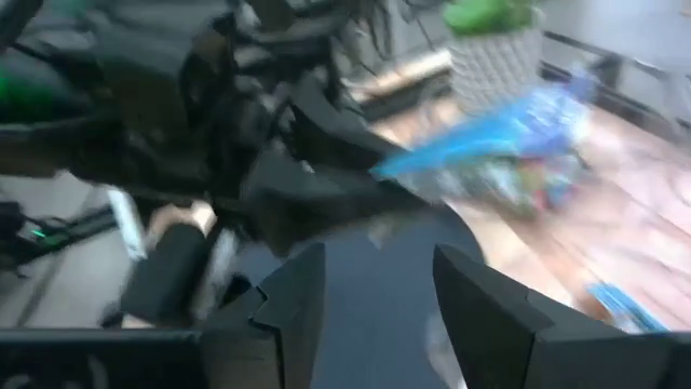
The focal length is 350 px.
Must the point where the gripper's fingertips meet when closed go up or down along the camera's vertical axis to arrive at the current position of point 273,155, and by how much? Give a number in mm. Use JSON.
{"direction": "up", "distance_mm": 37}

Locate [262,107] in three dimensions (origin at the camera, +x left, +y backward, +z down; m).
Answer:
(0.040, -0.169, -0.043)

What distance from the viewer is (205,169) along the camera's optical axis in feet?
0.540

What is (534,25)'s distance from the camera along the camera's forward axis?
47.5 centimetres

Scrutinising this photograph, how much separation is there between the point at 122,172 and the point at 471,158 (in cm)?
17.0

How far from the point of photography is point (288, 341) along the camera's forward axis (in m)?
0.063

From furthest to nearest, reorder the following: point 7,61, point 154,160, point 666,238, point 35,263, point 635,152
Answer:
point 35,263 > point 635,152 > point 666,238 > point 154,160 > point 7,61

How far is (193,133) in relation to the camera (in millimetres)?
159

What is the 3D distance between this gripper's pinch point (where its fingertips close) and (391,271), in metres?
0.297

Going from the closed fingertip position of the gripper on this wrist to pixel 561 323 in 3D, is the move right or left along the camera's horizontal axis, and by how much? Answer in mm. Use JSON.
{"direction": "right", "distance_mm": 27}

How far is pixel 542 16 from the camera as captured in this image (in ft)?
1.607

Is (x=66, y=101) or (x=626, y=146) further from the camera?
(x=626, y=146)

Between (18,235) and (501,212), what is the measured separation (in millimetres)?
784

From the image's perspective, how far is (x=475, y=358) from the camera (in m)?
0.078

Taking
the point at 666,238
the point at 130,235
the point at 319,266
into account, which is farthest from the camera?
the point at 130,235

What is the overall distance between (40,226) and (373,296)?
65.9cm

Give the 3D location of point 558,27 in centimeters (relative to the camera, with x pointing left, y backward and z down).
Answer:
(-154.8, -251.5, -122.3)

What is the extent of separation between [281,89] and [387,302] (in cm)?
26.6

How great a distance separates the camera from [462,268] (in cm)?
8.6

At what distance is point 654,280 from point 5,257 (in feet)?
3.048

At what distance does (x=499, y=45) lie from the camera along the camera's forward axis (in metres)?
0.480

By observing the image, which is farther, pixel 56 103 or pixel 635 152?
pixel 635 152

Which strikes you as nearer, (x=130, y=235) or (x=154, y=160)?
(x=154, y=160)

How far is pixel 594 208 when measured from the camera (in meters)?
0.379

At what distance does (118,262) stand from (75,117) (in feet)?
1.641

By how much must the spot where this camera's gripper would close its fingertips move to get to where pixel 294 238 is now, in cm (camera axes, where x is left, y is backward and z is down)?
(3.6, -6.3, 0.2)

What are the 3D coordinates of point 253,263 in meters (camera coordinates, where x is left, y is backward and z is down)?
(0.128, -0.480, 0.093)
